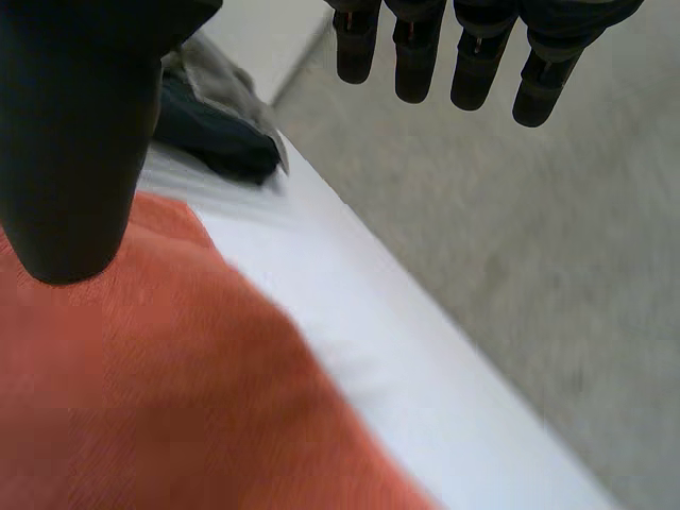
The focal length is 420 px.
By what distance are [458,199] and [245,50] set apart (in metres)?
0.547

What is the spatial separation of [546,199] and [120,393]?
0.586 metres

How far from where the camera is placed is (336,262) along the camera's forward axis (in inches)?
20.55

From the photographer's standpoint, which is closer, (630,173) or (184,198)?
(184,198)

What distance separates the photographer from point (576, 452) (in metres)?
0.540

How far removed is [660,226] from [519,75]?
11.47 inches

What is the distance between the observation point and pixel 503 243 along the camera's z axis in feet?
2.041

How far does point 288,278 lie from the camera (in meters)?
0.408

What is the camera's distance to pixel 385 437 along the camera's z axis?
1.044 feet

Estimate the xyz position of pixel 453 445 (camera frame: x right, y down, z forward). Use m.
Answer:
(0.104, 0.172, 0.369)

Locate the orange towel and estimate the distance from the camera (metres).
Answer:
[160, 394], 0.194 metres

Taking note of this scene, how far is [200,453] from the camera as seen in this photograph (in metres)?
0.187

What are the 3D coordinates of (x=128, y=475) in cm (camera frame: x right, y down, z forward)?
(-8.0, 8.6, 16.0)

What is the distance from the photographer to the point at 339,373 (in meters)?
0.344

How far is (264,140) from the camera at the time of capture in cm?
49.5

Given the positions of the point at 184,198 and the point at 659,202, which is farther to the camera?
the point at 659,202

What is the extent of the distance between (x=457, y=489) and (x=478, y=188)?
45.1cm

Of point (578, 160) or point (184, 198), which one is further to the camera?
point (578, 160)
